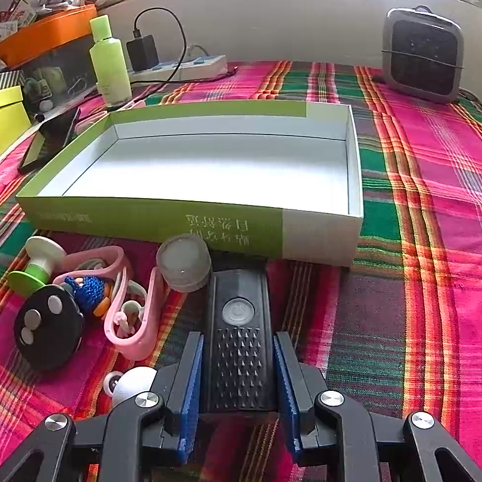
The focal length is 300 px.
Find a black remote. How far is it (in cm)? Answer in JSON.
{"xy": [237, 329], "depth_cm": 11.3}
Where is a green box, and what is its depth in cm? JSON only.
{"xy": [158, 226], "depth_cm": 16.9}
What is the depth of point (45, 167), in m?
0.211
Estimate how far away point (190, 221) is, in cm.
15.8
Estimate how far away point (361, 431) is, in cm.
6.3
